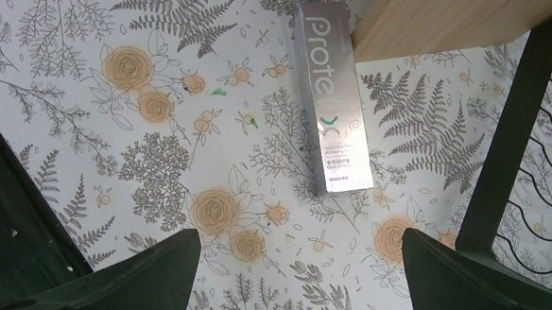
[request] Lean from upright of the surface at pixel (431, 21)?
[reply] 1°
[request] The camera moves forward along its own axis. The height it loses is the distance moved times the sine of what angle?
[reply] 77°
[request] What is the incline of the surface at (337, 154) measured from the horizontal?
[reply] 1°
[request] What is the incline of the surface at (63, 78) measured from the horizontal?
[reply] 0°
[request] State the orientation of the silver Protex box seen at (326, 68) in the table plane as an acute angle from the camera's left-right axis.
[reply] 83°
